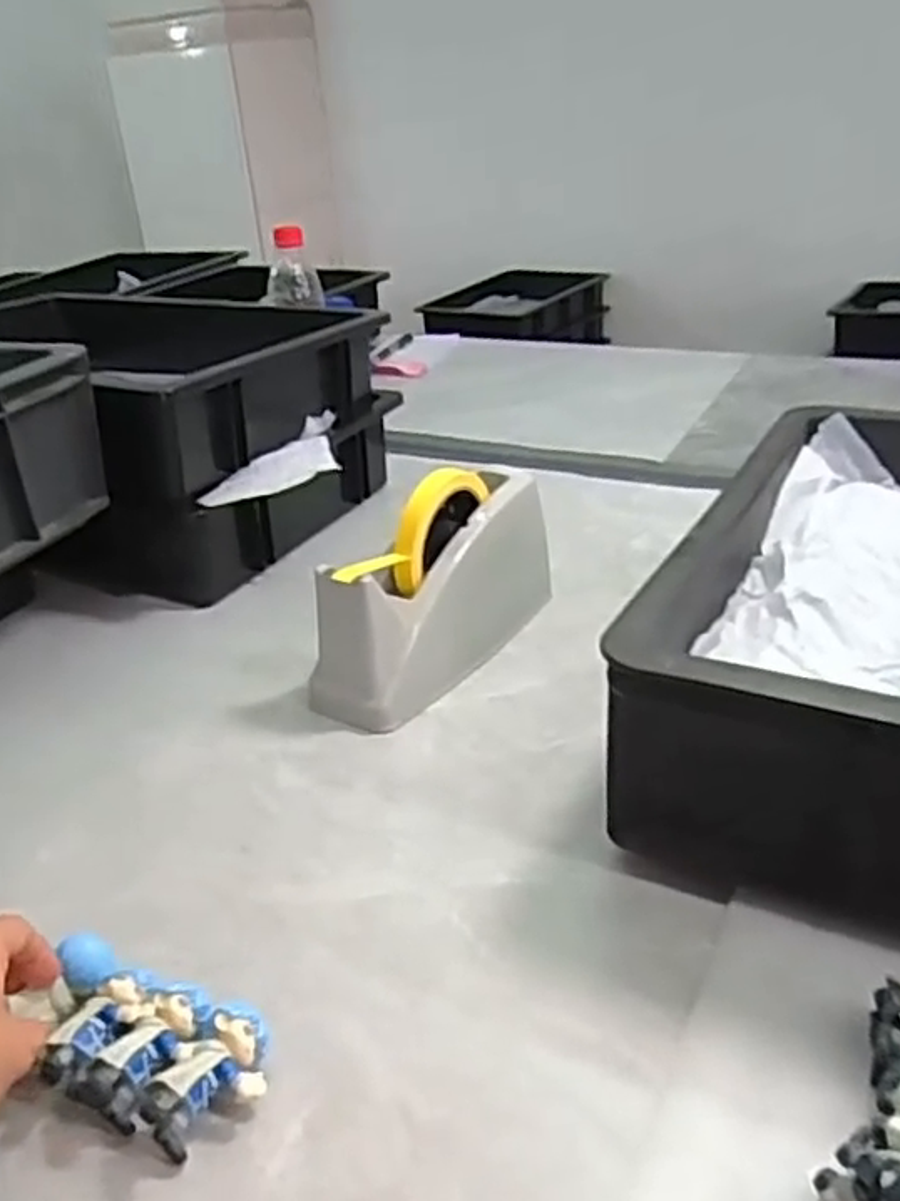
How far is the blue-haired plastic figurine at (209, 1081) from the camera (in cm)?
42.3
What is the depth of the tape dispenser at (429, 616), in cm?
70.6
